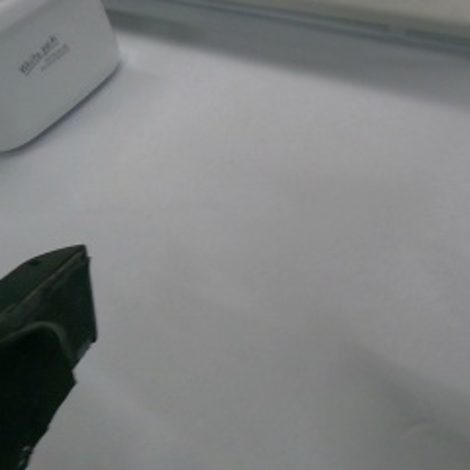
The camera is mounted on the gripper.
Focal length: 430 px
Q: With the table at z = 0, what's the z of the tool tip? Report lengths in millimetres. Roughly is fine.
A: The tool tip's height over the table is 42 mm.
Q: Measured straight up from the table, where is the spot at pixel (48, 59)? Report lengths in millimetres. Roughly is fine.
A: Relative to the table, the height of the spot at pixel (48, 59) is 33 mm.
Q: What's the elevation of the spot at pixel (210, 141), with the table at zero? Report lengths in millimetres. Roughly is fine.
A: Measured up from the table, the spot at pixel (210, 141) is at 0 mm.
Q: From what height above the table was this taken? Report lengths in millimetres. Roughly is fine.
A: The camera is 138 mm above the table.
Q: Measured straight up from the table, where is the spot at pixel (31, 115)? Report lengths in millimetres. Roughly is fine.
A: Relative to the table, the height of the spot at pixel (31, 115) is 16 mm.
